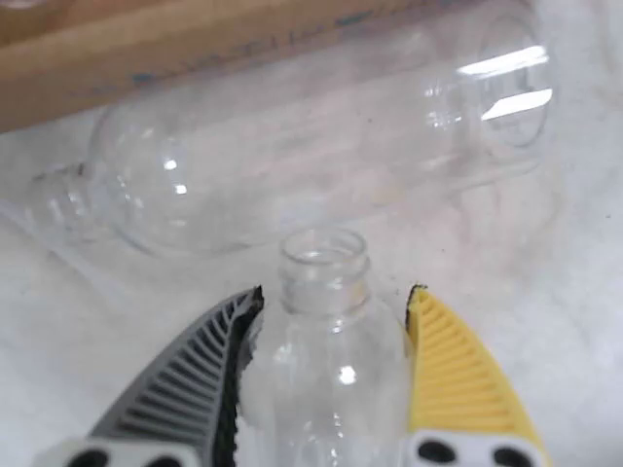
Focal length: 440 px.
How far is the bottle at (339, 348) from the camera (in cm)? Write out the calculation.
True size ~ 5.2 cm
Endpoints: (243, 346), (412, 350)
Apparent size = sqrt((412 - 243)**2 + (350 - 346)**2) = 169 px
Depth = focal length * true size / apparent size = 440 * 5.2 / 169 = 13.5 cm
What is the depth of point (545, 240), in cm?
14.1
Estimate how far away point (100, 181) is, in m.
0.13
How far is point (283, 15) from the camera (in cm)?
8.8
